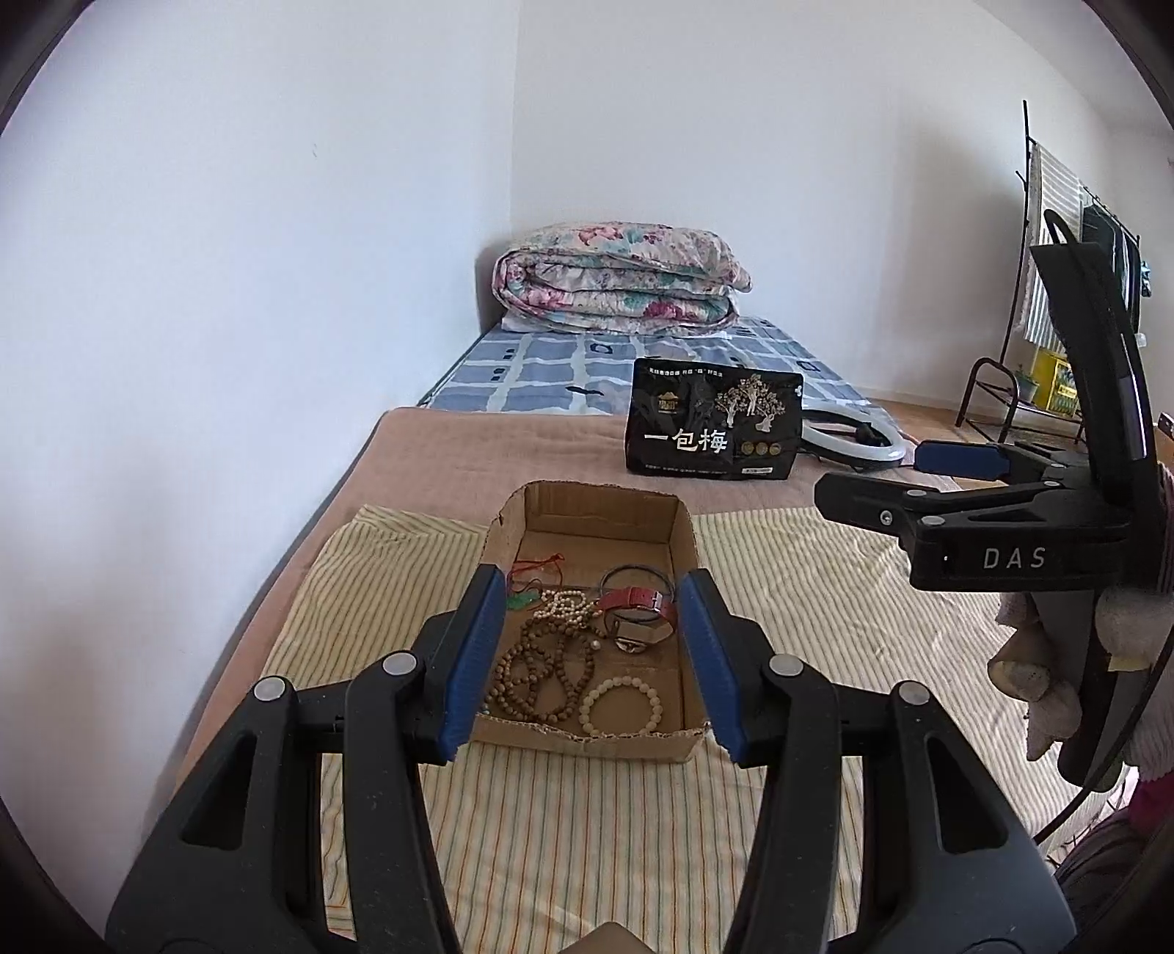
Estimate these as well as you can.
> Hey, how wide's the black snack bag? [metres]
0.150
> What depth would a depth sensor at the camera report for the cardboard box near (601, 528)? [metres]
0.471
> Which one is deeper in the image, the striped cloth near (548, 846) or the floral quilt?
floral quilt
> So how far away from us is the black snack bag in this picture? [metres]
0.574
